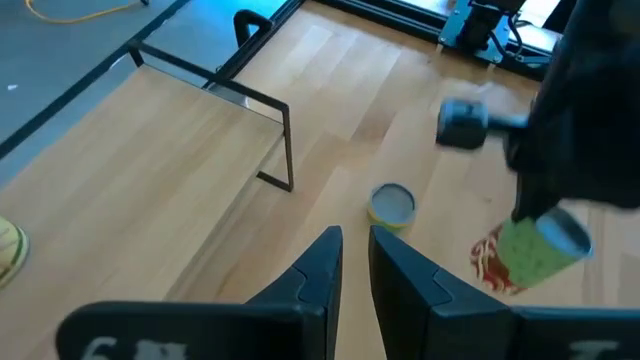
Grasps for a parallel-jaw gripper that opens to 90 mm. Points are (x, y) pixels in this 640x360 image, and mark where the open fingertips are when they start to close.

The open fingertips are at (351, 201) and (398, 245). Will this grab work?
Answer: No

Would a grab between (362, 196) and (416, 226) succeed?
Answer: Yes

